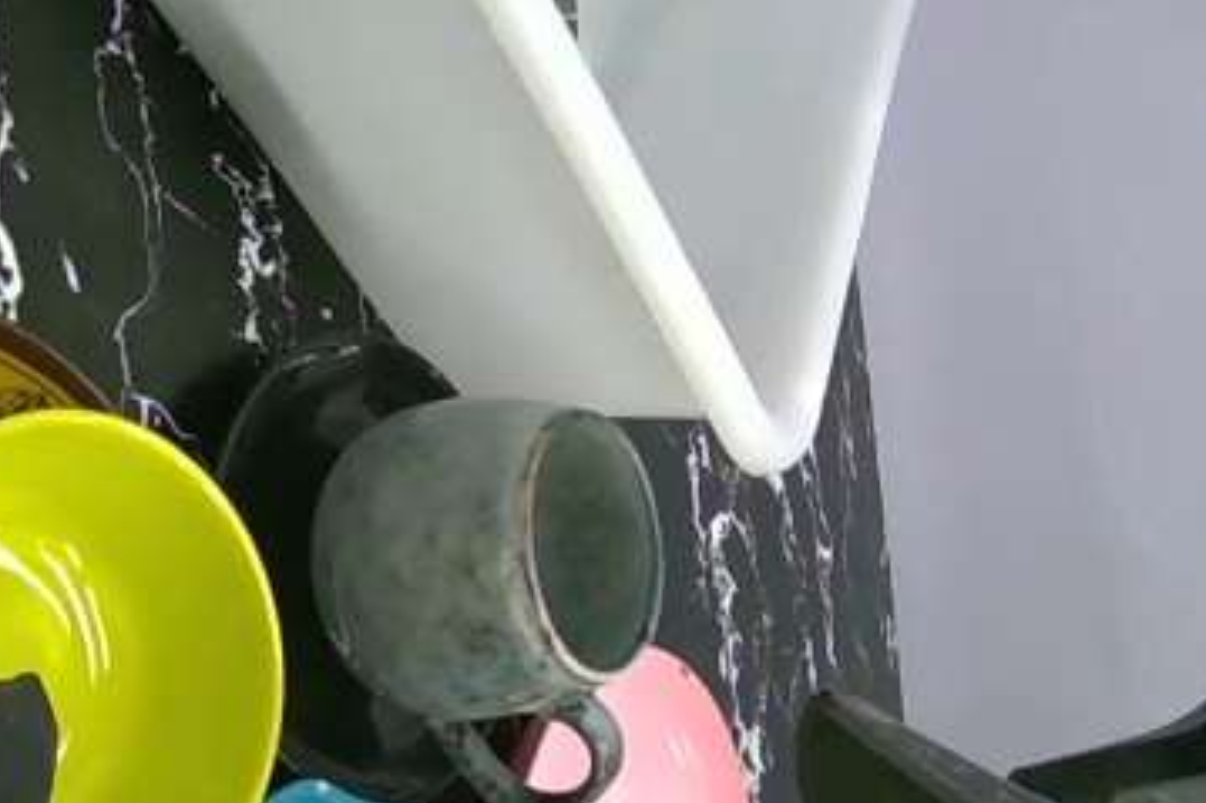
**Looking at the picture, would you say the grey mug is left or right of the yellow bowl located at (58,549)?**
Right.

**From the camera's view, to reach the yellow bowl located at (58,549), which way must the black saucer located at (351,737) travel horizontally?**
Left.

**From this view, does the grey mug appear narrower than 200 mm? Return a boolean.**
True

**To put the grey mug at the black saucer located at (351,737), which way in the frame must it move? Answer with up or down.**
Down.

